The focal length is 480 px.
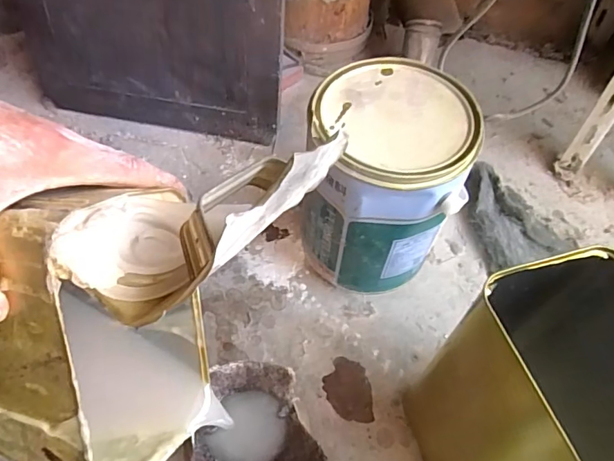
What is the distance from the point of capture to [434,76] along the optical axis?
18.66 inches

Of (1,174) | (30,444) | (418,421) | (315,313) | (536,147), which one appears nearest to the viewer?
(1,174)

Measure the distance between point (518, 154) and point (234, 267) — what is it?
1.492 feet

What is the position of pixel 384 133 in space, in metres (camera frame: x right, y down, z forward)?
(0.071, -0.089, 0.439)

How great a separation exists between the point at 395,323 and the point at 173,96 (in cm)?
43.9

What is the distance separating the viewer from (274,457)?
34.9 centimetres

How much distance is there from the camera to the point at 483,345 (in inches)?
18.90

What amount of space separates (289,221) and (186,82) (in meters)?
0.25

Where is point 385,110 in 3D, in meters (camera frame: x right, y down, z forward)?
(0.075, -0.115, 0.458)

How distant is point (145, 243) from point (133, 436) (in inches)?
6.04

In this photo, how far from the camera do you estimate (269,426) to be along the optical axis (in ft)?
1.20

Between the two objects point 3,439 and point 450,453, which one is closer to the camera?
point 3,439

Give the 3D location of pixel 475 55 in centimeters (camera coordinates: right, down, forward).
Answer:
(29.2, -30.3, 83.0)

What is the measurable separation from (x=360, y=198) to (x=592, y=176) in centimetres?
46.5

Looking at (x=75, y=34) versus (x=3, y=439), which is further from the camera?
(x=75, y=34)

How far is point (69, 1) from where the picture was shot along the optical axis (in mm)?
632

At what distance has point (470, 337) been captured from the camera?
19.27 inches

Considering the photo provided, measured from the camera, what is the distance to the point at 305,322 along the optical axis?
560 millimetres

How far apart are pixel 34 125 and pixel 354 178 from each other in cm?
24.5

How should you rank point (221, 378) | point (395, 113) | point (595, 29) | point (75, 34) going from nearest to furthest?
1. point (221, 378)
2. point (395, 113)
3. point (75, 34)
4. point (595, 29)

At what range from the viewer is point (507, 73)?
0.81 m

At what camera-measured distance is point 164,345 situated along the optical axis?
1.187ft

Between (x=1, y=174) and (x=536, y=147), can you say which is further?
(x=536, y=147)
